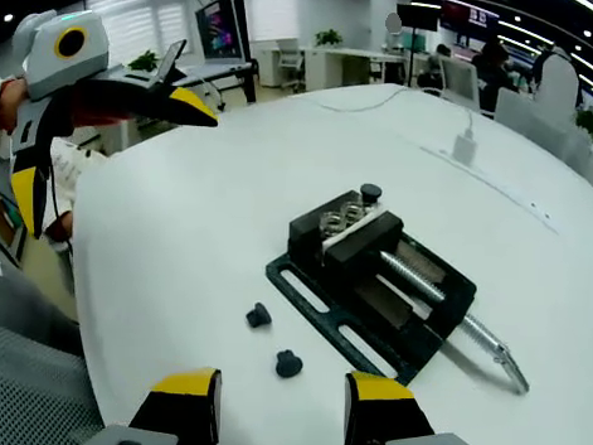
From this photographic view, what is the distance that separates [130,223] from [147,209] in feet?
0.101

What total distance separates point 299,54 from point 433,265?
4362mm

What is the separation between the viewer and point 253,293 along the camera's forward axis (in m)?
0.215

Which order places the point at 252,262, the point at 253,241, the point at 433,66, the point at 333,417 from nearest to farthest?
the point at 333,417 < the point at 252,262 < the point at 253,241 < the point at 433,66

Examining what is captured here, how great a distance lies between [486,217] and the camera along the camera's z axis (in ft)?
0.971

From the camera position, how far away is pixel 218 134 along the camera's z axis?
0.506 metres

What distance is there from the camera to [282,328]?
0.189 metres

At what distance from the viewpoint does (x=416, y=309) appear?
0.578ft

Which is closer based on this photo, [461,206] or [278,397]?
[278,397]

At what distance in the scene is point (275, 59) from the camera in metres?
3.874

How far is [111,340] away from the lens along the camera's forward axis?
17.0cm

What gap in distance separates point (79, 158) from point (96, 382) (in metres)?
0.857

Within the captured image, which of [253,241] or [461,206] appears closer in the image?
[253,241]

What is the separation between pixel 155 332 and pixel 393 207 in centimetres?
28.2

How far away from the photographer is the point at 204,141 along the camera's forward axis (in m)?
0.480

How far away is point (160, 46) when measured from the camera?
10.123 feet

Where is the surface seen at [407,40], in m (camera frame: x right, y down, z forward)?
(1.643, -2.657, 2.995)

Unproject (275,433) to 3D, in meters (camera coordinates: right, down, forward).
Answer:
(-0.011, 0.129, 0.128)

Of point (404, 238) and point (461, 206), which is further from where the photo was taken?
point (461, 206)

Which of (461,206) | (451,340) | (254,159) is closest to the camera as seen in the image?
(451,340)

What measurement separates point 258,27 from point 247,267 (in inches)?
199.61

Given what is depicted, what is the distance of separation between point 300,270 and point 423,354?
12.1 cm

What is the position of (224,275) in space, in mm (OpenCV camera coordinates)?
(-64, 47, 230)
